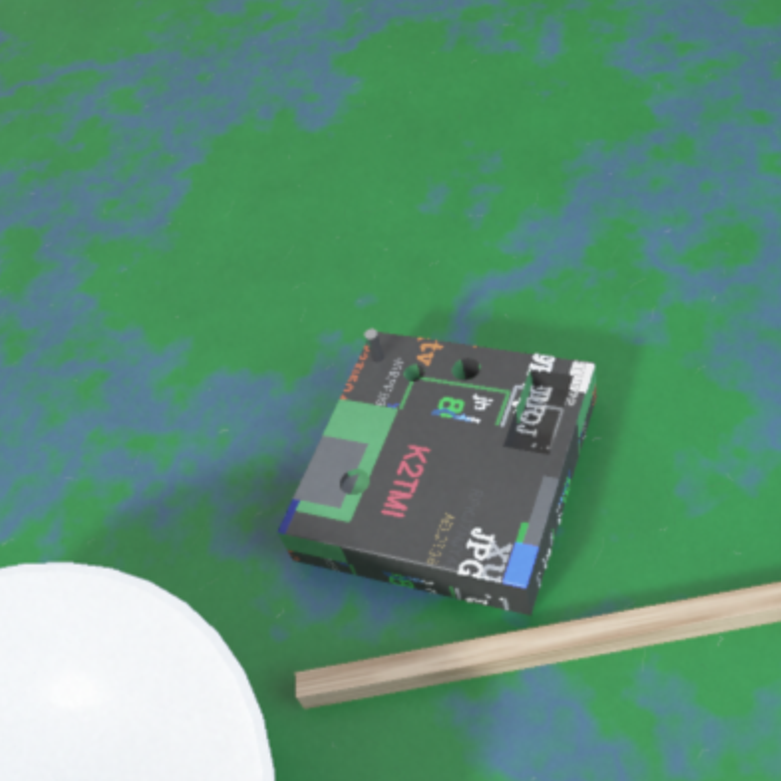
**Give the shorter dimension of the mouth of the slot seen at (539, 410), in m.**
0.017

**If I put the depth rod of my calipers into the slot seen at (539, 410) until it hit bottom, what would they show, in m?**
0.010

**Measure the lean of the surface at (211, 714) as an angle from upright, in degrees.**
39

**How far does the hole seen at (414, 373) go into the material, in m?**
0.008

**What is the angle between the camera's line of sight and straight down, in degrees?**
41

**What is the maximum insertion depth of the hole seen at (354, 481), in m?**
0.003

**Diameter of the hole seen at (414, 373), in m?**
0.009

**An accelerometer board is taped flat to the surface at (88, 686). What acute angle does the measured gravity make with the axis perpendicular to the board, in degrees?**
41

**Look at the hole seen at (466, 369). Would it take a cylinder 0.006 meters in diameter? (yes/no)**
yes

